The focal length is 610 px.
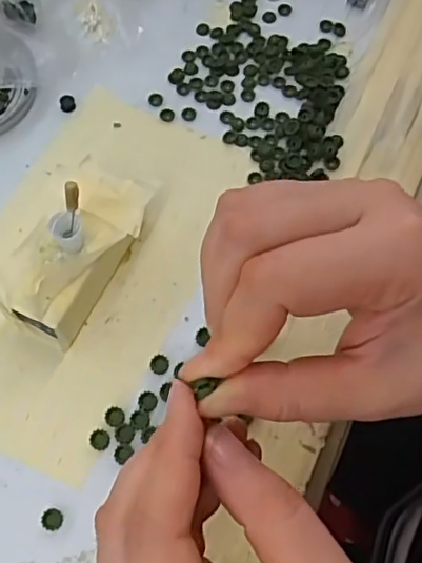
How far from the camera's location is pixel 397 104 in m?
0.344

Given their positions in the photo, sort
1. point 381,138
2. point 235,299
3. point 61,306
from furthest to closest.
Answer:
point 381,138
point 61,306
point 235,299

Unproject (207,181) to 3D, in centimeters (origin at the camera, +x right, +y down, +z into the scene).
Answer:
(-0.2, -5.3, 32.4)

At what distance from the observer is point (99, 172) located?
0.289 m

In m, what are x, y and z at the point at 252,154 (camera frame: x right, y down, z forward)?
(0.021, -0.069, 0.333)

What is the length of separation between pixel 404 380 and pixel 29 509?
16.7 cm

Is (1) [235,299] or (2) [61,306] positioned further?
(2) [61,306]

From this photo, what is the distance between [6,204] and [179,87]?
11.9cm

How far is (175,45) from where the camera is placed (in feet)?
1.172

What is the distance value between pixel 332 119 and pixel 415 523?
230 mm

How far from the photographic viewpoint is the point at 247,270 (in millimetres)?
179

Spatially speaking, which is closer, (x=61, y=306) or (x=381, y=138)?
(x=61, y=306)

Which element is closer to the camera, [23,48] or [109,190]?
[109,190]

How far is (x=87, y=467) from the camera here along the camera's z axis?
0.266 m

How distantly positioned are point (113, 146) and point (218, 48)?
0.292 feet

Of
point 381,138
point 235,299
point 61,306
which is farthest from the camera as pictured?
point 381,138

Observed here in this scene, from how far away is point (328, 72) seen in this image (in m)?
0.352

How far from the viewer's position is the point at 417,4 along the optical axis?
0.374m

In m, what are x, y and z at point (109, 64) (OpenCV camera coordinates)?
(-0.059, -0.125, 0.348)

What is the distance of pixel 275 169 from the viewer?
0.329 m

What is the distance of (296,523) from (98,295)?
15.8 cm

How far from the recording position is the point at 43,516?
0.835 ft

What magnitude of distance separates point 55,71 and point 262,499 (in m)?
0.267
